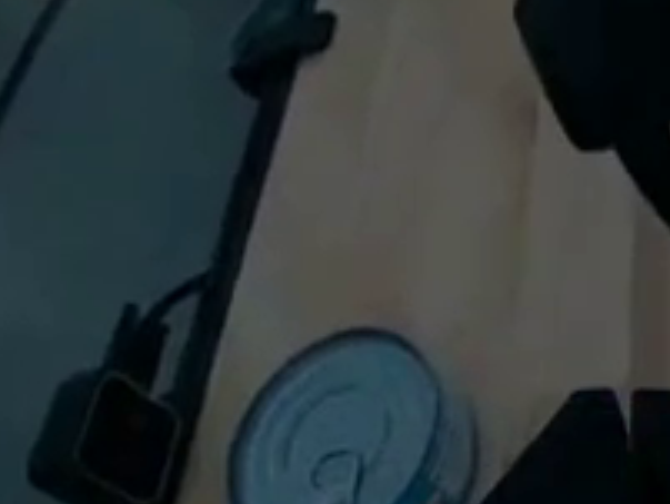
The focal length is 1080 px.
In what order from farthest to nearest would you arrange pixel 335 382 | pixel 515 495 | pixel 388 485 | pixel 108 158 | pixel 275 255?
pixel 108 158, pixel 275 255, pixel 335 382, pixel 388 485, pixel 515 495

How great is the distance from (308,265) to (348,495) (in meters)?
0.153

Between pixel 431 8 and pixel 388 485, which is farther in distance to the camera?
pixel 431 8

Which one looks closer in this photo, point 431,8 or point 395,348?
point 395,348

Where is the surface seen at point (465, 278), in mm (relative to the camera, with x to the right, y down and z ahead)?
(54, 11, 438)

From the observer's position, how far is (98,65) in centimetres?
282.2

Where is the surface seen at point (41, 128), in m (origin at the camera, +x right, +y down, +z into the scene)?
(-0.702, -0.302, 2.787)

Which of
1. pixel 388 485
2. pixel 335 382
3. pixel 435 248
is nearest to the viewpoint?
pixel 388 485

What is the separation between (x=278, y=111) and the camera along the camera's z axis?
587 millimetres

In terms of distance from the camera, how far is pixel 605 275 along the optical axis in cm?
39.7

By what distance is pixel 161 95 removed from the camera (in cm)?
255.9

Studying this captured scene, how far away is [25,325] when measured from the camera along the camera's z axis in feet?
7.526

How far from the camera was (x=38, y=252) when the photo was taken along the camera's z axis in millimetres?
2434

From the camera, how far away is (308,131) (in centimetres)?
56.1

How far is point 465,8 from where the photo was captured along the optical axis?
1.810ft

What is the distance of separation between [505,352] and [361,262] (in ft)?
0.323

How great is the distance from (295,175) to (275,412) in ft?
0.554

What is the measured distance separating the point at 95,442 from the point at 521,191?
0.640ft

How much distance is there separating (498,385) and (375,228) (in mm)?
116

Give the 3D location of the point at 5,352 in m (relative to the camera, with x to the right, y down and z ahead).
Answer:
(-0.641, 0.198, 2.275)

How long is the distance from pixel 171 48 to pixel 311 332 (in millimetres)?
2285

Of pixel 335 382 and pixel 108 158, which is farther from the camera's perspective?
pixel 108 158

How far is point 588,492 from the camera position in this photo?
0.077m
